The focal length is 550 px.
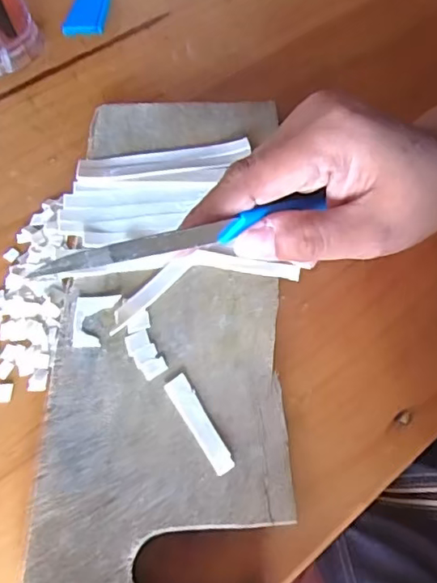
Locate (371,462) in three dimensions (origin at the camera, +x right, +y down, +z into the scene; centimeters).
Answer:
(6.3, 7.0, 23.5)

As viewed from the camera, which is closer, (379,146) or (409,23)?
(379,146)

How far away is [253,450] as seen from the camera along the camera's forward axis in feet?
0.739

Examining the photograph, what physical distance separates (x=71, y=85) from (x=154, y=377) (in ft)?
0.670

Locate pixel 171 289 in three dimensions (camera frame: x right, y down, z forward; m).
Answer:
(-0.022, -0.001, 0.260)

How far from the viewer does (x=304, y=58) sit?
343 mm

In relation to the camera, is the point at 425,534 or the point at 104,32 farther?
the point at 104,32

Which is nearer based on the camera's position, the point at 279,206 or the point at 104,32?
the point at 279,206

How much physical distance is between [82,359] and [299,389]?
0.095 metres

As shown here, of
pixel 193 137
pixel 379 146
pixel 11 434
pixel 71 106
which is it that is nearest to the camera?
pixel 379 146

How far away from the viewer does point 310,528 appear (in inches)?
8.78

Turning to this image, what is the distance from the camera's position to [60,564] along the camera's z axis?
20.9cm

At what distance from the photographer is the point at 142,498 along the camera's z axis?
219 millimetres

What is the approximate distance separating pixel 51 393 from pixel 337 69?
0.255 metres

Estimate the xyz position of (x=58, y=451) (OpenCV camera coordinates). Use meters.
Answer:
(-0.063, 0.062, 0.227)

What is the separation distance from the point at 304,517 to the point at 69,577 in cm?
8.9

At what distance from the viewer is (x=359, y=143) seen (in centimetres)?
20.9

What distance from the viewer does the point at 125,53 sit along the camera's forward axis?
0.348 m

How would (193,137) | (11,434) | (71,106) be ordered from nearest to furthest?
(11,434) < (193,137) < (71,106)

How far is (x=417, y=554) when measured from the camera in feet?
0.982

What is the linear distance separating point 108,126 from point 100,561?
0.690 ft

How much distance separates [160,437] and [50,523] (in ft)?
0.162

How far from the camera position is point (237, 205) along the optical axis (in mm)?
215
